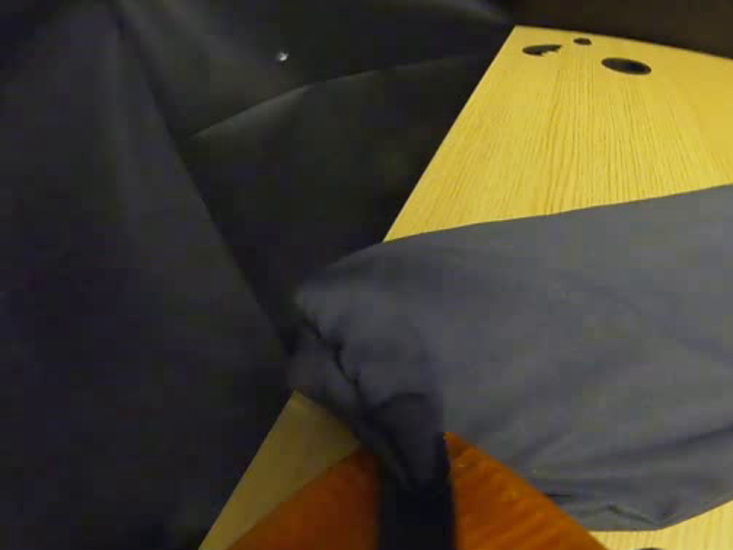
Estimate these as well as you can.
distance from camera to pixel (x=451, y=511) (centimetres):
9.7
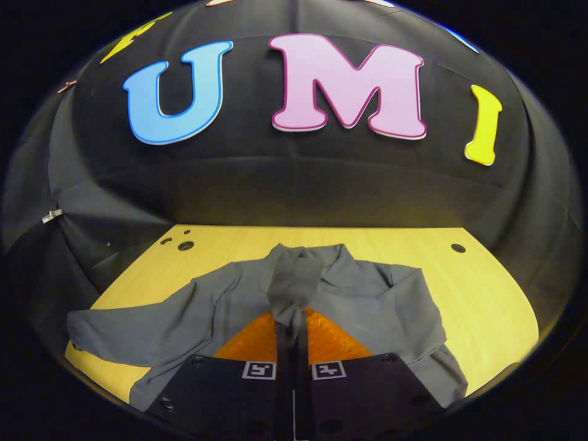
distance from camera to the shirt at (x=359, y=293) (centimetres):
34.3
